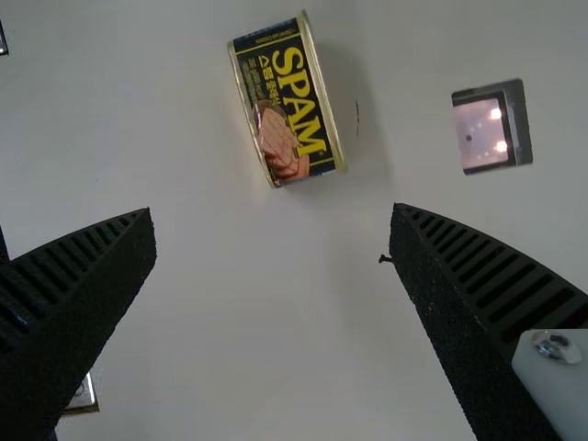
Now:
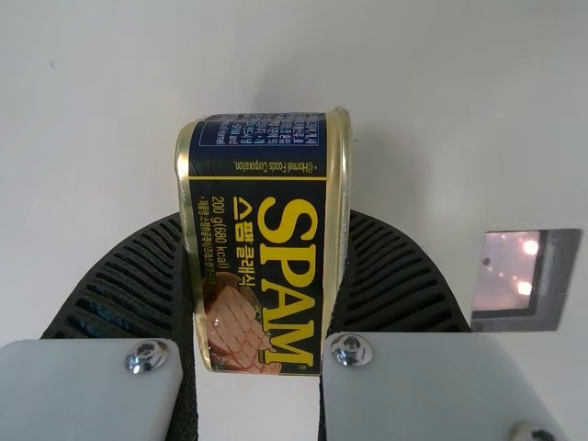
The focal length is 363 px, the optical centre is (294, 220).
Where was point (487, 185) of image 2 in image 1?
[449, 71]
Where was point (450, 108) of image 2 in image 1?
[410, 25]
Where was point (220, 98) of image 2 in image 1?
hidden
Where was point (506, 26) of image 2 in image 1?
out of view
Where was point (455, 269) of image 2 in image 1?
[443, 137]
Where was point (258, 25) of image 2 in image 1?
out of view
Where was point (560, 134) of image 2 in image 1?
[490, 28]
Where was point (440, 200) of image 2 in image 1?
[419, 87]
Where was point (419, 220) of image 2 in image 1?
[407, 104]
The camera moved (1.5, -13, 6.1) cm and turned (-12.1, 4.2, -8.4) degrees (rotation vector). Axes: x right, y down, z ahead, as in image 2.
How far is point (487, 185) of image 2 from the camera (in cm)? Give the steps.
Same point in image 1: (449, 71)
Lens distortion: small
Corrected for the turn = (449, 71) rotated by (12.1, -4.2, 8.4) degrees = (461, 4)
Parallax in y = 4 − 185 = -181 px
Pixels from centre = 4 − 220 = -216 px
Depth = (focal length × move down − pixels from centre × move ahead) / parallax = (363 × (-13) − (-216) × 6.1) / (-181) = (-4719 − (-1317.6)) / (-181) = -3401.4 / (-181) = 18.8 cm
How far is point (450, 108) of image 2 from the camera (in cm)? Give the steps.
Same point in image 1: (410, 25)
Lens distortion: small
Corrected for the turn = (410, 25) rotated by (12.1, -4.2, 8.4) degrees = (432, -60)
Parallax in y = -60 − 108 = -168 px
Pixels from centre = -60 − 220 = -280 px
Depth = (focal length × move down − pixels from centre × move ahead) / parallax = (363 × (-13) − (-280) × 6.1) / (-168) = (-4719 − (-1708)) / (-168) = -3011 / (-168) = 17.9 cm
